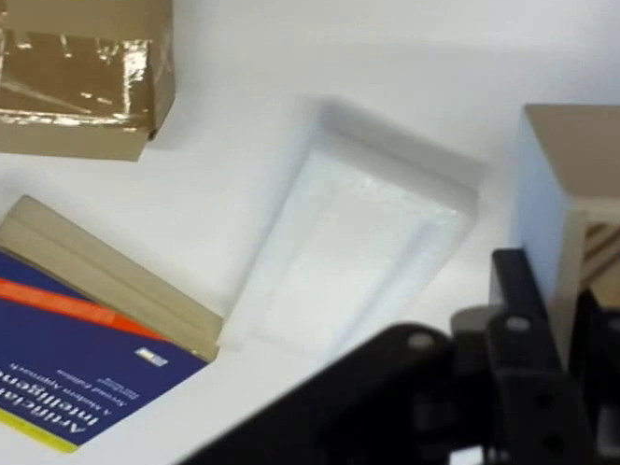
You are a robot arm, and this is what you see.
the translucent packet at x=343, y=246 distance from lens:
48.0 cm
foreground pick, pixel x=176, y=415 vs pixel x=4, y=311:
pixel x=4, y=311
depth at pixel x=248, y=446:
9.6 cm
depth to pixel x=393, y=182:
43.1 cm
